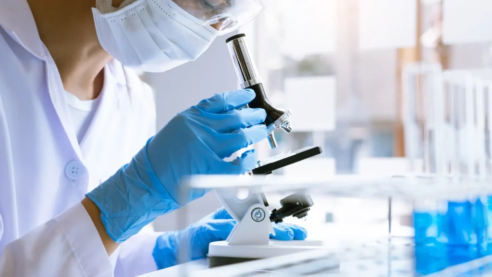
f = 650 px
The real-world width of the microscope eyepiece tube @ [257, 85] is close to 2 centimeters.
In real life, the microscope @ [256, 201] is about 22 centimeters long.
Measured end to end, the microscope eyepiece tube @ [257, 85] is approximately 13 centimeters.
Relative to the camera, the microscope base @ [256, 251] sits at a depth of 62 centimeters.
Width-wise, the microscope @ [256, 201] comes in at 9 centimeters.
